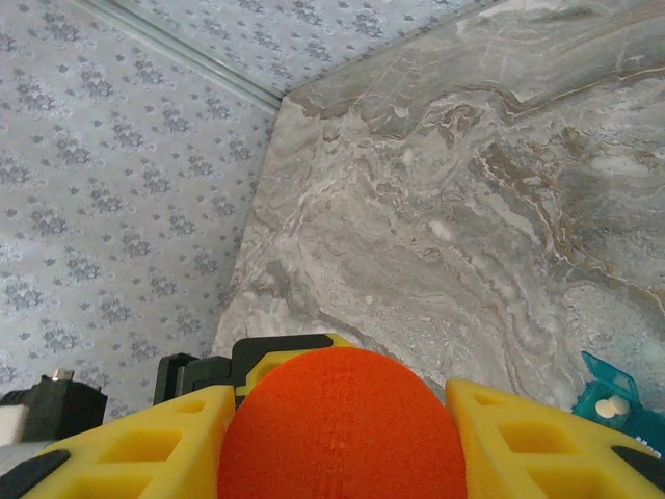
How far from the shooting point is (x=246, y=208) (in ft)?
2.681

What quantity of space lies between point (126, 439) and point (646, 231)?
1.077 ft

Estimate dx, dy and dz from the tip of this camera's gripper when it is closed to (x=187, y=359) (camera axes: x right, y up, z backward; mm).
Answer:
(-62, -10, -74)

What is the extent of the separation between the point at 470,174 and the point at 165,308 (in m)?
0.580

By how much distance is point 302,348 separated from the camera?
0.154m

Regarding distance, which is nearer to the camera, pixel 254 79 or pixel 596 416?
pixel 596 416

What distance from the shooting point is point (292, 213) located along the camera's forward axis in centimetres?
64.0

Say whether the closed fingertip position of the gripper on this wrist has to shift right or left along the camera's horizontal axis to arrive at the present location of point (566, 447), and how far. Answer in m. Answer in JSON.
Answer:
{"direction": "right", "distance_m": 0.038}

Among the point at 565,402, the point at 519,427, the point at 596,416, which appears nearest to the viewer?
the point at 519,427

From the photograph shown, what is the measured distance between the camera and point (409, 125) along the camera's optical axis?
1.596 ft

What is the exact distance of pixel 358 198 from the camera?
525 mm

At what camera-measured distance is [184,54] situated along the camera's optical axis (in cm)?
71.1

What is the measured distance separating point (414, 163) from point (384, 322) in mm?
183

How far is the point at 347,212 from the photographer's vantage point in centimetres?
53.3

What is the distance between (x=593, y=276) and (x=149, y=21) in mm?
737

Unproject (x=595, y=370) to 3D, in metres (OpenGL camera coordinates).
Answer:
(0.158, -0.073, -0.242)

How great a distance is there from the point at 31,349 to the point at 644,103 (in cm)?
80.6

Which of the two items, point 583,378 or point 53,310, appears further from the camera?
point 53,310

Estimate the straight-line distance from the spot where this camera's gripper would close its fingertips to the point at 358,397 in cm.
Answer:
1.7

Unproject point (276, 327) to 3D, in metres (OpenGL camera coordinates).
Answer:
(-0.082, -0.113, -0.587)

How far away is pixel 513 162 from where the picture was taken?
36.7 centimetres

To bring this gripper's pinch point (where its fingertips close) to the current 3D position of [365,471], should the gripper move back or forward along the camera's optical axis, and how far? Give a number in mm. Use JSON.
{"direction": "back", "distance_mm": 22}

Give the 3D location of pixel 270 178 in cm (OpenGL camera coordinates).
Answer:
(-11.4, 12.9, -73.0)

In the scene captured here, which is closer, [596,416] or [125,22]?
[596,416]

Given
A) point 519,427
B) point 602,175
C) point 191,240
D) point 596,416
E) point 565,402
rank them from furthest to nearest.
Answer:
point 191,240 → point 602,175 → point 565,402 → point 596,416 → point 519,427

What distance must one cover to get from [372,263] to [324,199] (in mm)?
152

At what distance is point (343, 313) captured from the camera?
1.603 ft
